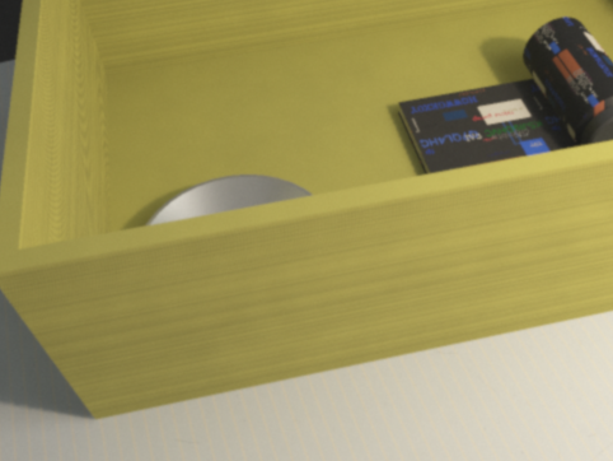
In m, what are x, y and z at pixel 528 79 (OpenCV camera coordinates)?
(0.215, -0.146, 0.648)

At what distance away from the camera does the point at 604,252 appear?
430 millimetres

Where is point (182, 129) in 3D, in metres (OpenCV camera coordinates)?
(-0.119, -0.097, 0.649)

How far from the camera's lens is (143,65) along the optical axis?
0.709 meters

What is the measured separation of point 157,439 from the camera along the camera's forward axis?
451 millimetres

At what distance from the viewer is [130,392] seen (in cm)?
44.5

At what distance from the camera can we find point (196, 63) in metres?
0.715

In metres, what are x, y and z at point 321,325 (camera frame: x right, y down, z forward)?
(0.009, 0.061, 0.428)

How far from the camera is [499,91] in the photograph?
639 mm

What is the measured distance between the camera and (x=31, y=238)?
0.365 metres

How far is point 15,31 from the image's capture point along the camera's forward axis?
2436 millimetres

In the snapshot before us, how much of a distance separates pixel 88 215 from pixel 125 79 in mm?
247

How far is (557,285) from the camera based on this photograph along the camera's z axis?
45.0 centimetres
